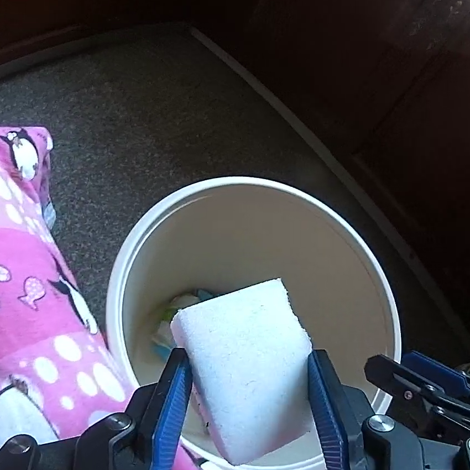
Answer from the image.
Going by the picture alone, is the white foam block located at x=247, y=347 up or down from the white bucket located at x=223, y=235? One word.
down

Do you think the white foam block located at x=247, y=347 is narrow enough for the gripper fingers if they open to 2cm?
No

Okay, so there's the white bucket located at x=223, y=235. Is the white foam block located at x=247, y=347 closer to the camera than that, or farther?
closer

